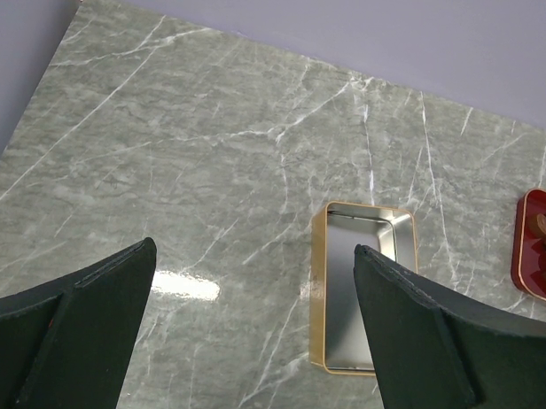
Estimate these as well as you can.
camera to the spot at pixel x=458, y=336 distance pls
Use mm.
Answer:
68
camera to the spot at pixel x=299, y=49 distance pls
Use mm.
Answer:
540
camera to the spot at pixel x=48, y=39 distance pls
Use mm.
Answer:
468
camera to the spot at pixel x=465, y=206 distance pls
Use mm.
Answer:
511
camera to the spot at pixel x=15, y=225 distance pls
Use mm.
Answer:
382
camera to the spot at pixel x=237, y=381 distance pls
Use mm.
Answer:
376
